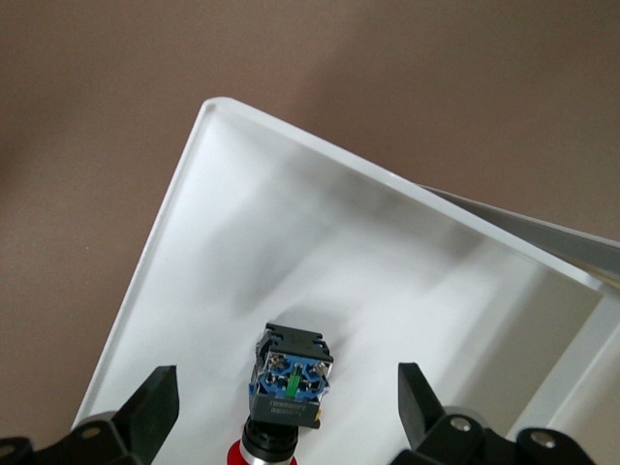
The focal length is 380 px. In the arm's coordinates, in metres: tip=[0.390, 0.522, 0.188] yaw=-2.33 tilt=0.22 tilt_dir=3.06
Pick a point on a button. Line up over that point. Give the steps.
Button: pixel (292, 381)
Going straight down, the gripper lands at: (284, 346)
Offset right in the picture: about 0.002 m
Offset up in the picture: about -0.017 m
Picture right, in the arm's axes = (cos(yaw), sin(yaw)) = (cos(-2.33), sin(-2.33)) = (-0.688, -0.725)
Picture up, in the arm's axes = (-sin(yaw), cos(yaw)) = (0.725, -0.688)
Move = offset right * picture right + offset up * picture up = 0.002 * (-0.688, -0.725) + (-0.017) * (0.725, -0.688) = (-0.014, 0.010) m
New position = tip + move = (0.390, 0.522) + (-0.014, 0.010) = (0.376, 0.532) m
Length of the move = sqrt((-0.014)^2 + 0.010^2) = 0.017 m
Lined up before moving (within 0.02 m)? 0.017 < 0.02, so yes
